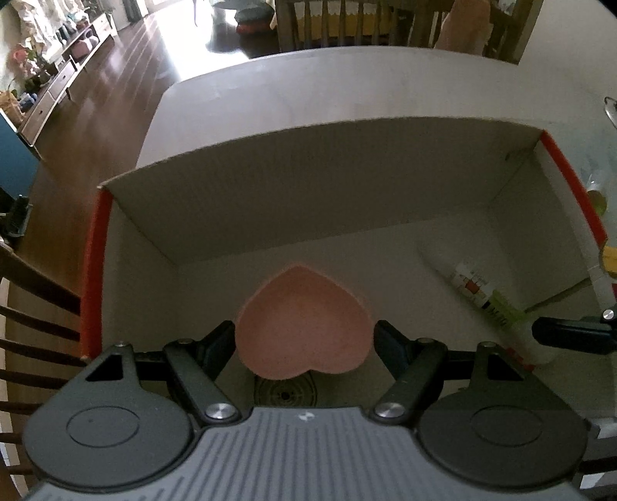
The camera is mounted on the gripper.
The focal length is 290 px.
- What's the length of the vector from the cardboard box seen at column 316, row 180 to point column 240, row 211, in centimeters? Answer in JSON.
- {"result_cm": 5.5}
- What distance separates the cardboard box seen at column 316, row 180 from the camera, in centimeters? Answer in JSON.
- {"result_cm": 17.9}
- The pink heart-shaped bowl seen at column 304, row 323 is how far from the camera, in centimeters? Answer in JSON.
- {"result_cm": 14.5}
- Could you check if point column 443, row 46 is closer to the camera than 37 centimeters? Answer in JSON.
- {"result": false}
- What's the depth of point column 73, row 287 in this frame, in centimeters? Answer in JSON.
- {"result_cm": 101.9}
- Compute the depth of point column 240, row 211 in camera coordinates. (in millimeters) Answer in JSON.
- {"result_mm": 190}
